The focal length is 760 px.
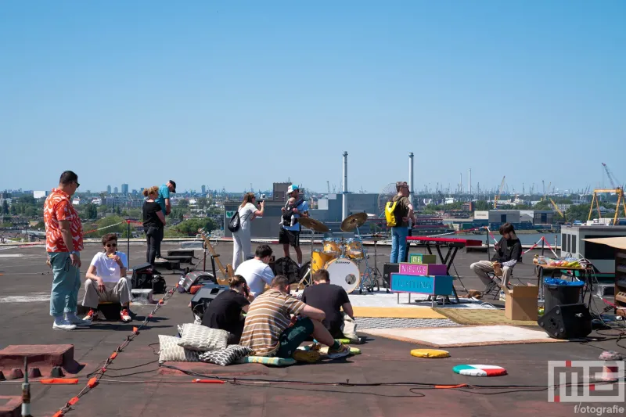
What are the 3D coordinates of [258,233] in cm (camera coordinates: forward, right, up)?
(6316, -451, -208)

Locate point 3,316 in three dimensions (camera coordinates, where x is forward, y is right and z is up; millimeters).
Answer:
(10797, -4385, -1530)

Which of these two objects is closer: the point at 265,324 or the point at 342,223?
the point at 265,324

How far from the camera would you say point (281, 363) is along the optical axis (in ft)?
24.6

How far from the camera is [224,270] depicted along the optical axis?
48.6 feet

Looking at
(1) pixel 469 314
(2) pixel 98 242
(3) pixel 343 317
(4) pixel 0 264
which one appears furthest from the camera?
(2) pixel 98 242

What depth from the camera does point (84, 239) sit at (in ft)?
94.8

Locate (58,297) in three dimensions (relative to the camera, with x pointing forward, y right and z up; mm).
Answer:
(9336, -3121, -1093)

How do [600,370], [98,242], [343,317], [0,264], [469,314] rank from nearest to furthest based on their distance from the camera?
[600,370] → [343,317] → [469,314] → [0,264] → [98,242]

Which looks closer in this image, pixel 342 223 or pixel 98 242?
pixel 342 223

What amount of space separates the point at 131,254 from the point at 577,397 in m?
17.1

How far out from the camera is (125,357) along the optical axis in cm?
789

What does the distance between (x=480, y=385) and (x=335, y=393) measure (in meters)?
1.37

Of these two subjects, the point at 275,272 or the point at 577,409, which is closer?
the point at 577,409

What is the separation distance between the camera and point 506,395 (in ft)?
21.7

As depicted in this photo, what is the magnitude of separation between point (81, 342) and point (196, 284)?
4723 mm

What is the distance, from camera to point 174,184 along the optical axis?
15.9 meters

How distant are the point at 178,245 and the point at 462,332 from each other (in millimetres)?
17521

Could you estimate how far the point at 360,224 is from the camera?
13133 millimetres

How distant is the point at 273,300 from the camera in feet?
25.9

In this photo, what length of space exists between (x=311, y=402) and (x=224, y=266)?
11.6 metres

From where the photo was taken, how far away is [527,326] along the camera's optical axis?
1040cm

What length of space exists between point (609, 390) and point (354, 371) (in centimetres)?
234
